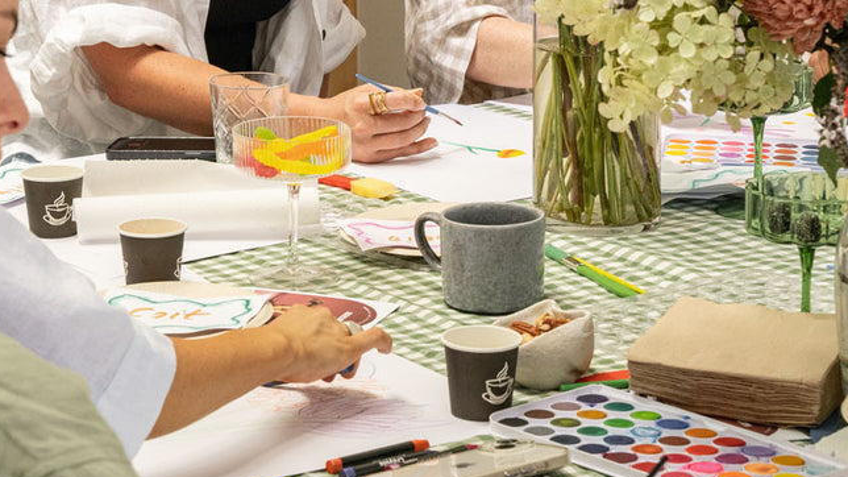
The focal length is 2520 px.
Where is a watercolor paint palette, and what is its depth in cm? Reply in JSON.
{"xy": [739, 150], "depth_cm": 273.9}
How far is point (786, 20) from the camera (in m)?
1.909
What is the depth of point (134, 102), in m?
3.009
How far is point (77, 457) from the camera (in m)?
1.475
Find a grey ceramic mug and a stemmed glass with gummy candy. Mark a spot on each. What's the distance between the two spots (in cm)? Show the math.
Grey ceramic mug: at (486, 254), depth ≈ 223.9 cm
Stemmed glass with gummy candy: at (290, 164), depth ≈ 239.9 cm
Offset in the image plane ≈ 19.0 cm
Depth offset = 239.9 − 223.9 = 16.0 cm
Distance = √(offset in the image plane² + depth offset²) = √(19.0² + 16.0²) = 24.8 cm
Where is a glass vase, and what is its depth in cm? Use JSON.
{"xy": [589, 142], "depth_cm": 248.0}
